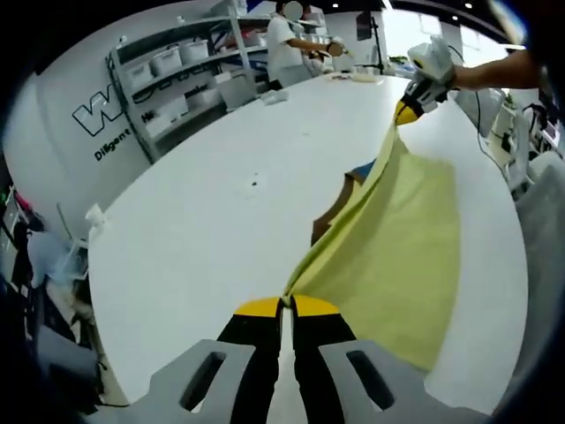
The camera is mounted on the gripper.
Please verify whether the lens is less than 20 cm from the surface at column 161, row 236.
No
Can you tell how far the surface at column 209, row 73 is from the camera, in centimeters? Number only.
201.0
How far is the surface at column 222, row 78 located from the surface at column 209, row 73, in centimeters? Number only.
59.1
